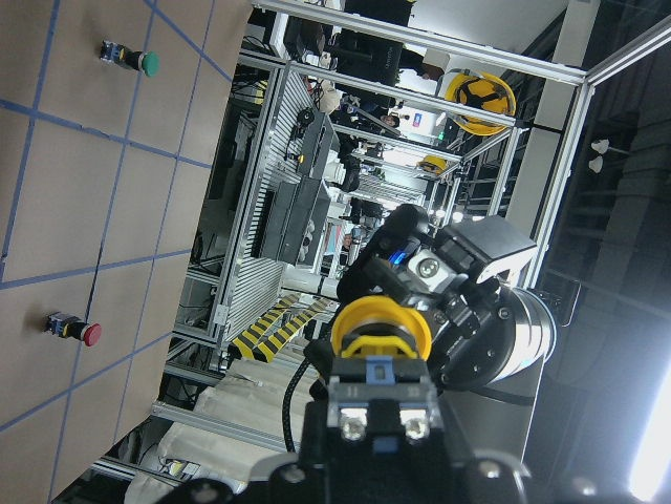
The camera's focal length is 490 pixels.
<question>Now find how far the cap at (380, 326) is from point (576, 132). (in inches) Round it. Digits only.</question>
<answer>49</answer>
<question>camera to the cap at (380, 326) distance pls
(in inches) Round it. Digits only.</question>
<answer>7</answer>
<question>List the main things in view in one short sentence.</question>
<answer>There are two push-button parts, a gridded surface, a robot arm, a metal frame, yellow hard hats and a strip of yellow-and-black hazard markings.</answer>
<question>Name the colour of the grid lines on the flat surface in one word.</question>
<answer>Blue</answer>
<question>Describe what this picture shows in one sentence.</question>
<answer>A robot arm and gripper are seen close up beside a wooden-looking surface marked with a blue grid, where two small push-button parts lie, with a cluttered workshop behind.</answer>
